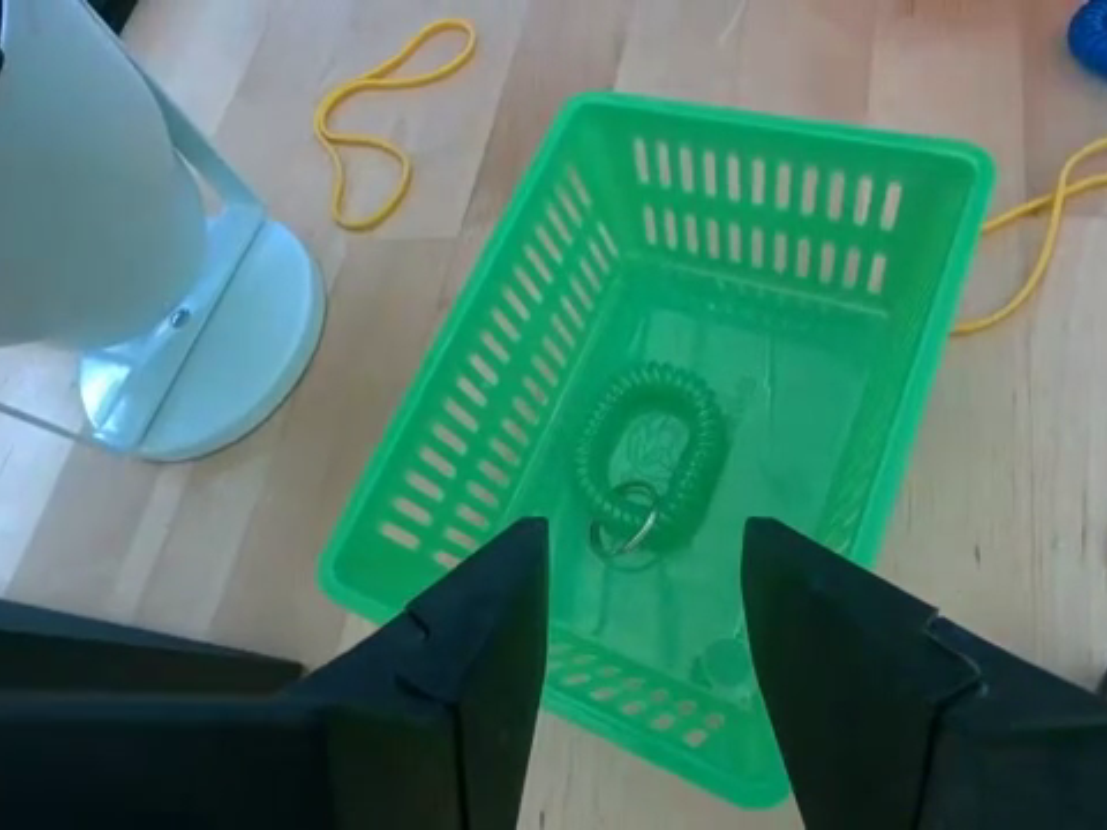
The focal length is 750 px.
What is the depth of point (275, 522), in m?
0.250
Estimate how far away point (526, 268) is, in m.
0.206
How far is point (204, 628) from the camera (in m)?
0.240
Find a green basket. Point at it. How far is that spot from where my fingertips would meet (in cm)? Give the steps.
Where the fingertips would meet: at (643, 552), depth ≈ 11.0 cm
Green basket: at (729, 245), depth ≈ 22.7 cm
Ahead = object depth - fingertip depth = 22.7 - 11.0 = 11.7 cm
Right of the fingertips ≈ 3.7 cm
Down from the fingertips ≈ -7.3 cm
Total distance = √(ahead² + right² + down²) = √(11.7² + 3.7² + (-7.3)²) = 14.3 cm
